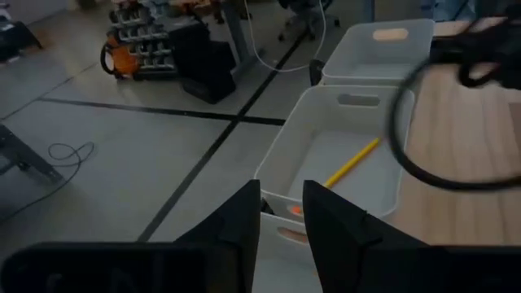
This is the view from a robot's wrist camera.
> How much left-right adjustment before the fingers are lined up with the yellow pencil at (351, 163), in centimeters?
10.7 centimeters to the right
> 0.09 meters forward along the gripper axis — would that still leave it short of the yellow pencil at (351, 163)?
yes
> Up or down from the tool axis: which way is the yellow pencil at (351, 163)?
down
